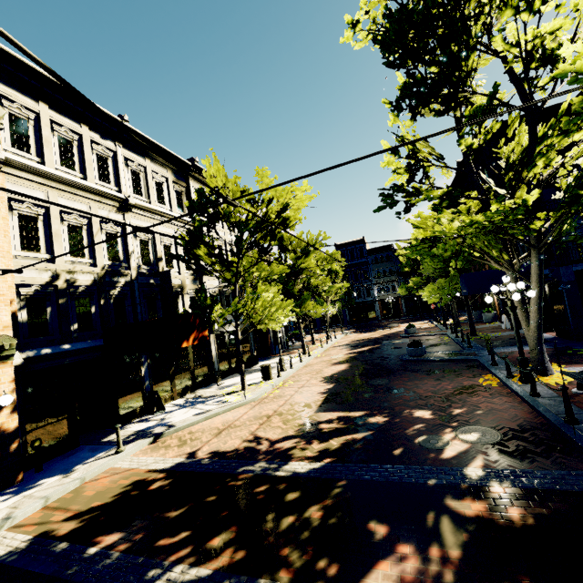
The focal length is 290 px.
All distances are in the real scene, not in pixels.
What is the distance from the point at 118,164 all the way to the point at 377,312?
4316cm

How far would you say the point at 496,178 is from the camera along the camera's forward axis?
19.9 meters

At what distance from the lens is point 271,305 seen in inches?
633

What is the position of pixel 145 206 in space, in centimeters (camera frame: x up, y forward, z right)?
(443, 1517, -761)

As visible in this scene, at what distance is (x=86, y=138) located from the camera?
509 inches

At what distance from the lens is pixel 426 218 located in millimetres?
13555

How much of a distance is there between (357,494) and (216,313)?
10.4 m

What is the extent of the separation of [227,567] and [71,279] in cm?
1122

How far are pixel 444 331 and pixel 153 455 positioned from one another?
23453 mm

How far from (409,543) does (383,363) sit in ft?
42.8

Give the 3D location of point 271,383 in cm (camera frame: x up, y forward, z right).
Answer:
(-495, 1577, -111)

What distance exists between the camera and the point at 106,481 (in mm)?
7926

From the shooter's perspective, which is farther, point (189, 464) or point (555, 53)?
point (555, 53)

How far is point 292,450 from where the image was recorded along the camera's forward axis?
8.03 m

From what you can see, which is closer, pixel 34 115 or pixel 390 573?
pixel 390 573

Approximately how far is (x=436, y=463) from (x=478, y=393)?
4.83 metres

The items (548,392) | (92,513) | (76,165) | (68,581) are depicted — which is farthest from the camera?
(76,165)

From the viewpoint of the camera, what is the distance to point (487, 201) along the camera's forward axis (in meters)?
11.6

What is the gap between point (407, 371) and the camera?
47.1ft

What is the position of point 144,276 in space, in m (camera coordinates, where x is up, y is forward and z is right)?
(0.76, 14.66, -7.40)

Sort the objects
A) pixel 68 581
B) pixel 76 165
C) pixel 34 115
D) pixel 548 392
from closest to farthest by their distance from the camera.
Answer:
pixel 68 581 < pixel 548 392 < pixel 34 115 < pixel 76 165

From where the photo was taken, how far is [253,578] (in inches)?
168

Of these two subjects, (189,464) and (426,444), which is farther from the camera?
(189,464)
